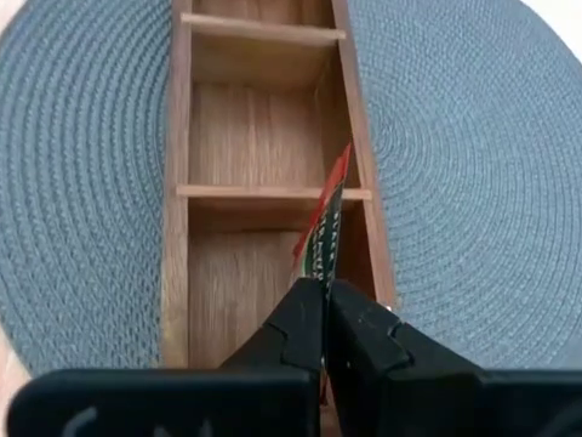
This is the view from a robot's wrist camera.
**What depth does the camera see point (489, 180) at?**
221 mm.

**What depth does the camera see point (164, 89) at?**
199 mm.

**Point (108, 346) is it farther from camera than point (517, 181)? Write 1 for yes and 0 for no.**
0

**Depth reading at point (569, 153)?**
242 mm.

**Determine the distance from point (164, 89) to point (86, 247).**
88 mm.

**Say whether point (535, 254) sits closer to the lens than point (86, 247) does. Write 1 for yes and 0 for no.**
0

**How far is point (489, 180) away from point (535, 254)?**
46 mm.

